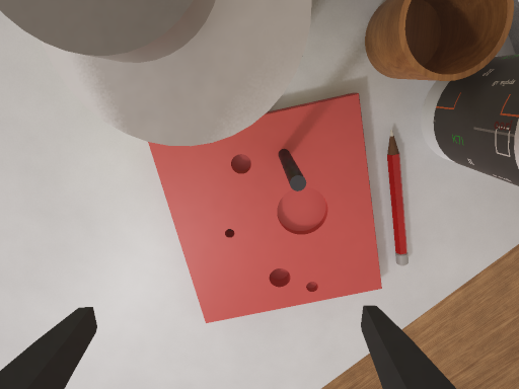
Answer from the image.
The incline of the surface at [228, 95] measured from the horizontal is 55 deg.
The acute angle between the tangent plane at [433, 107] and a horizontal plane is 89 deg.
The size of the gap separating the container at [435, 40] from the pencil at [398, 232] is 0.03 meters.
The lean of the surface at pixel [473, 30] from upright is 2 deg.
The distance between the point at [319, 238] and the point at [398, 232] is 0.05 meters.
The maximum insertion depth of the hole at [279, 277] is 0.01 meters.
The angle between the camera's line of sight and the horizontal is 72 deg.
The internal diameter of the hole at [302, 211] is 0.03 meters.
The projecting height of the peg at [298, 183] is 0.06 meters.
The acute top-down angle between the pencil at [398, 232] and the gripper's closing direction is 79 deg.
